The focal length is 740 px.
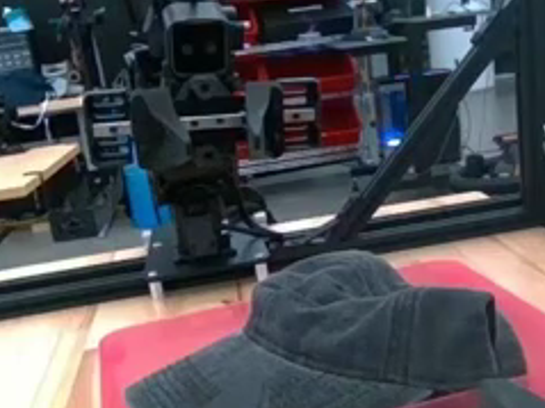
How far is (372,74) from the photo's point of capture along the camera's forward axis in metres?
3.67

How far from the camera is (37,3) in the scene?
150.51 inches

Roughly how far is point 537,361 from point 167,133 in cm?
32.9

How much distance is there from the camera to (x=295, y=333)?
0.39 metres

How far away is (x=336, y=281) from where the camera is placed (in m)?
0.45

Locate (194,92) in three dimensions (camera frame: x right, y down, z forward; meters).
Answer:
(-0.060, -0.086, 0.596)

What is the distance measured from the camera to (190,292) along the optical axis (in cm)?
75.4

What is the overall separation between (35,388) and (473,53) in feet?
1.79

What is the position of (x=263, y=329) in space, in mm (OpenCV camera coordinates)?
(-5, 69, 400)

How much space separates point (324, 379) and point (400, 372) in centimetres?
3.7

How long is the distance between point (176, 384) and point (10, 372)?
31.2 centimetres

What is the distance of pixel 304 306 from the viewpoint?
40.8 centimetres

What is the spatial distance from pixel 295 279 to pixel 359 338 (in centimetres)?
8.9

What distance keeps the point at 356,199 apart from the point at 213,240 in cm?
17.1

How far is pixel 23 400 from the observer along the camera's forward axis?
578mm

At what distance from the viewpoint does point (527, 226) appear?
80.5cm

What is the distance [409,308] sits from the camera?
372 millimetres

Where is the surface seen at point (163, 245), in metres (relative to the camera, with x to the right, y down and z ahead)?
(-0.122, 0.048, 0.840)
